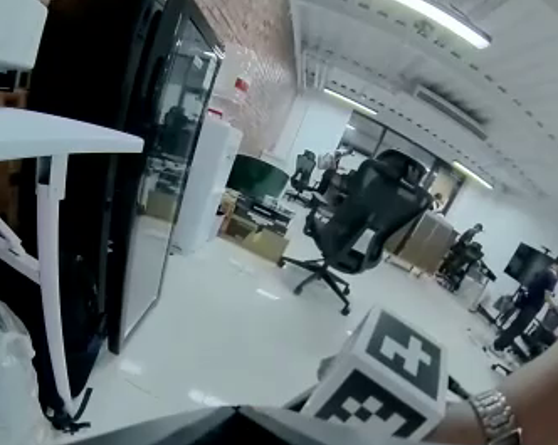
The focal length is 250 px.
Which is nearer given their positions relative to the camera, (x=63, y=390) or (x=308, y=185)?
(x=63, y=390)

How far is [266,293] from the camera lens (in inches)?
60.72

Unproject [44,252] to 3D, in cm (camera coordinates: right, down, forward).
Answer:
(-34.6, 2.7, 28.1)

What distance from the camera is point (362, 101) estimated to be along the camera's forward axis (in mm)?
5131

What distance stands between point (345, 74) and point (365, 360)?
5473mm

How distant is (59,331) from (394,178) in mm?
1585

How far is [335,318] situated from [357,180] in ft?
2.94

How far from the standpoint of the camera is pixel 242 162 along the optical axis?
2.64m

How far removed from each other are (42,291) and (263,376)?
873 mm

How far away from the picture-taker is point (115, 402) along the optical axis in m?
0.52

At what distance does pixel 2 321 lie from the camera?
22.2 centimetres

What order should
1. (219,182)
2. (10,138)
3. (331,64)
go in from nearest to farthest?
1. (10,138)
2. (219,182)
3. (331,64)

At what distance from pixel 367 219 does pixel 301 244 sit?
1194mm

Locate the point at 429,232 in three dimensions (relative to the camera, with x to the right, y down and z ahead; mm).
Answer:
(2544, 82, 4175)

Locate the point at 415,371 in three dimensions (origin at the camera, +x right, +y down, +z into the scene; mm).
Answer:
(81, 78, 121)

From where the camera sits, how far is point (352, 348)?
12.8 cm

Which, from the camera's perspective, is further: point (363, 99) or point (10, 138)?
point (363, 99)

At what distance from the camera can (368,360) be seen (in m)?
0.12

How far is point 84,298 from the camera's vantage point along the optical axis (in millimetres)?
520

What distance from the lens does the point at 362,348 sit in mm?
127

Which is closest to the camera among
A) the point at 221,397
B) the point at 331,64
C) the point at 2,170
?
the point at 2,170

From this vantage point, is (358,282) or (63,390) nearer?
(63,390)

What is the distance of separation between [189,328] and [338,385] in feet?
3.30
